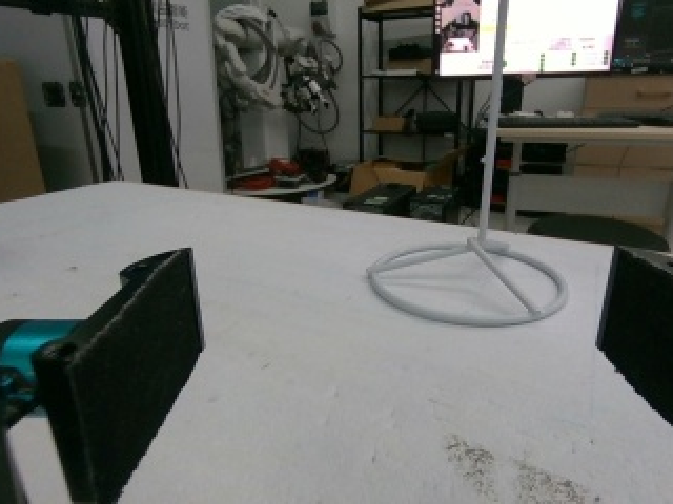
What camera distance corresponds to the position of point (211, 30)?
2.25 metres

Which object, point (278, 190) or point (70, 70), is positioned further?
point (278, 190)

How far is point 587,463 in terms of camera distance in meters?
0.17

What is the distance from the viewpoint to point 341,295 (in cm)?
30.8

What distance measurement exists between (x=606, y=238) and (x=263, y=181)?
2.05 m

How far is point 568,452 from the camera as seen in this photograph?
0.17m

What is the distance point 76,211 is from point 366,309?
1.369 feet

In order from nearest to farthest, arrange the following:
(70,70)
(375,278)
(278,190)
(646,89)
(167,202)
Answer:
1. (375,278)
2. (167,202)
3. (70,70)
4. (646,89)
5. (278,190)

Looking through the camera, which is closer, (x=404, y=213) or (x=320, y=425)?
(x=320, y=425)

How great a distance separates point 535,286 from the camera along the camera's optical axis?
31.2cm

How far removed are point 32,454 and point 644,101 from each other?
2.51m

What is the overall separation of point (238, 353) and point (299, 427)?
0.07m

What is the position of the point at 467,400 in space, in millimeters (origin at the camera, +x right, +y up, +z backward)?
(59, -66, -202)

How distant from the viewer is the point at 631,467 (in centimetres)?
16.4

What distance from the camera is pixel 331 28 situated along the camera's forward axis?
10.111ft

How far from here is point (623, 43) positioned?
1.48 m

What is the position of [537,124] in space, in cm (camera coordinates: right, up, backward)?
(60.7, 38.4, -135.7)

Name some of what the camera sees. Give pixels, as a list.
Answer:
- wire stand (474, 274)
